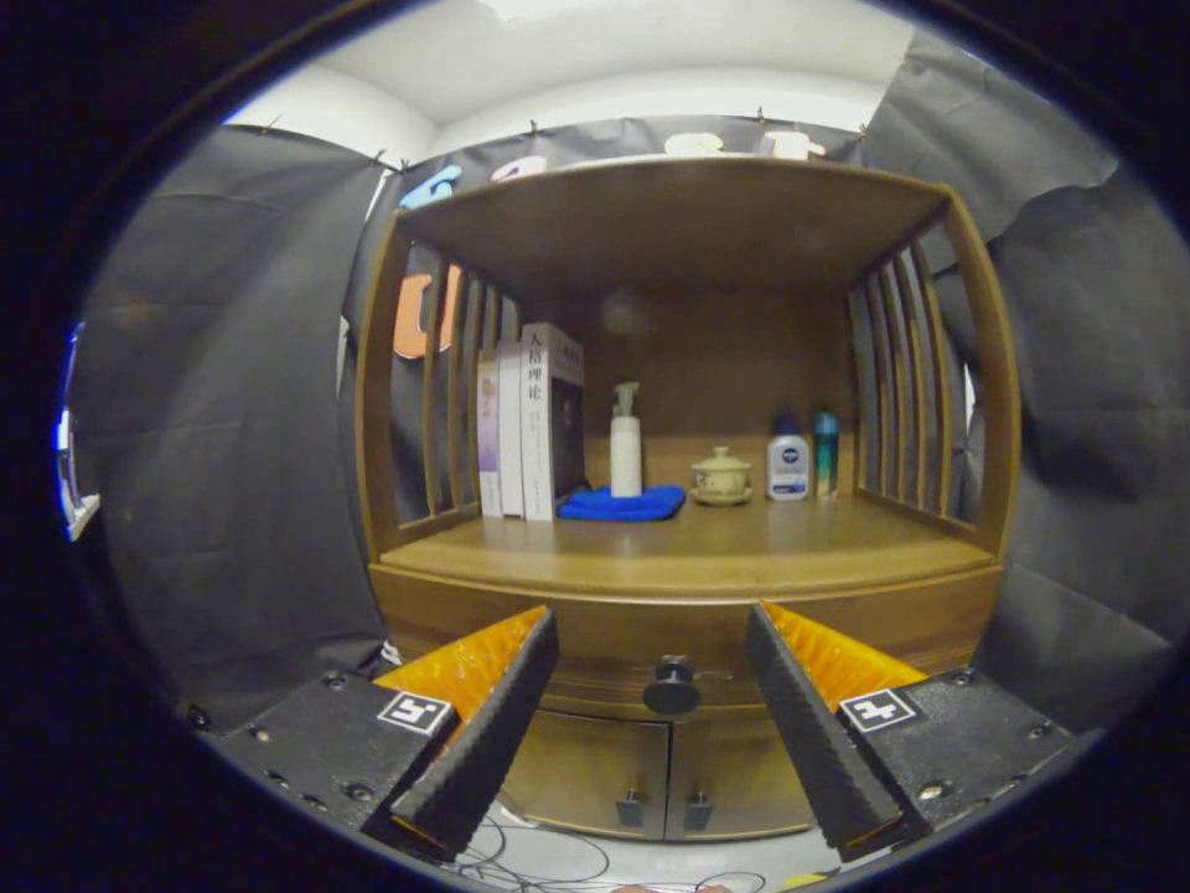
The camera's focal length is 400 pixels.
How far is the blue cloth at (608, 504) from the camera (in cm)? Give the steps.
Real size ≈ 15.1 cm
Opposite edges: (559, 507), (681, 502)
Size in pixels = sqrt((681 - 559)^2 + (507 - 502)^2) = 122 px
Distance = focal length * real size / size in pixels = 400 * 15.1 / 122 = 49.5 cm
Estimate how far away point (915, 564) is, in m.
0.241
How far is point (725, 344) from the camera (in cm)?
60.2
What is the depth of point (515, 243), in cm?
39.6
